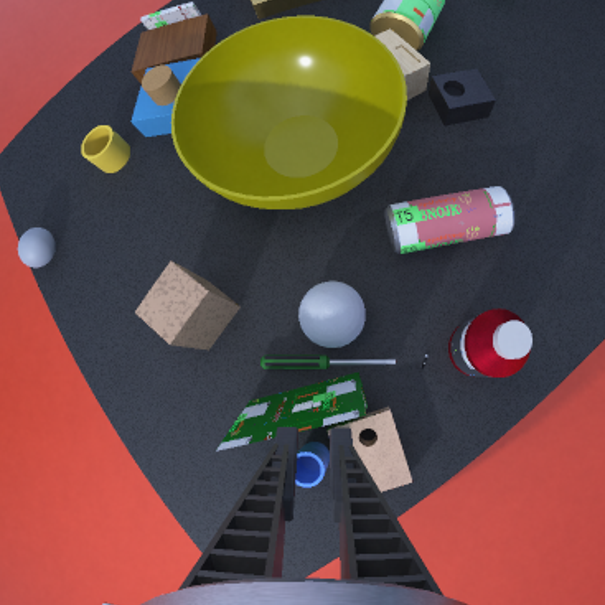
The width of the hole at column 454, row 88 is 26 millimetres.
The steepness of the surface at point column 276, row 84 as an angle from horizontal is 44 degrees.
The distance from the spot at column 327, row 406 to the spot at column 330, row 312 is 87 millimetres.
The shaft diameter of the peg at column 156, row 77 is 42 millimetres.
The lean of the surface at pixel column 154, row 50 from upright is 90 degrees.
